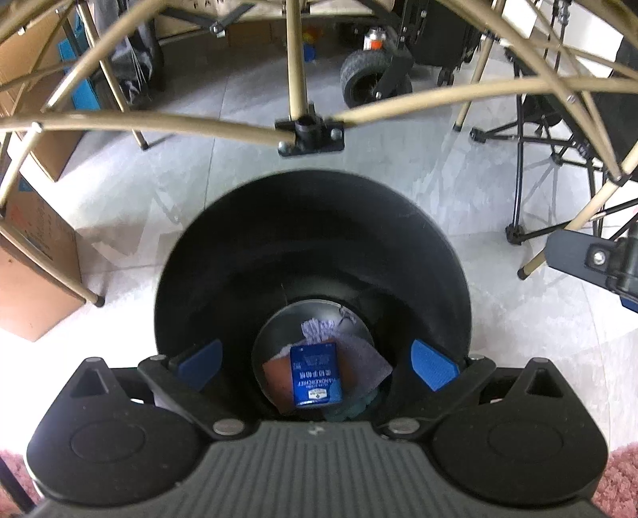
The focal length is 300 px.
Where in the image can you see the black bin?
(312,255)

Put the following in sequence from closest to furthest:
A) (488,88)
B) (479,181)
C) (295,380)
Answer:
1. (488,88)
2. (295,380)
3. (479,181)

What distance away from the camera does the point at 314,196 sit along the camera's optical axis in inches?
10.05

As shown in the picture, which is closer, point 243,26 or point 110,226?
point 110,226

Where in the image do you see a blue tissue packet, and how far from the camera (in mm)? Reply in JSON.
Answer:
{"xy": [316, 374], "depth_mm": 322}

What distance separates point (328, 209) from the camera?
268 mm

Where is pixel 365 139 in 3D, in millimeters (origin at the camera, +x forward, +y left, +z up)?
(651, -107, 279)

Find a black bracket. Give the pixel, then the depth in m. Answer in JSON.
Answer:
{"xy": [312, 135], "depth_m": 0.199}

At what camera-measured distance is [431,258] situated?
0.227 meters

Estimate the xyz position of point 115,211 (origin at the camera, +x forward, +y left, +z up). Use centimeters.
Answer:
(56.2, 46.5, 11.1)

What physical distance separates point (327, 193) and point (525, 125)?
2.998 ft

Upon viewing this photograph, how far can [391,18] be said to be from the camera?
478mm

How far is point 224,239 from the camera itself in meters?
0.243

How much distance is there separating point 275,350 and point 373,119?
347 millimetres

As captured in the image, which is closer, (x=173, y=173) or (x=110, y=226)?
(x=110, y=226)

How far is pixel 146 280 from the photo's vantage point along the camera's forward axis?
0.489 metres

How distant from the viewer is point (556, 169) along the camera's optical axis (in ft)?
2.149

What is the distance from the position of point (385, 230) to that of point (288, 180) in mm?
96

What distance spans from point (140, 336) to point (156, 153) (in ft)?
1.510

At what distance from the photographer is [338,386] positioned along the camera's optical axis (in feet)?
1.054
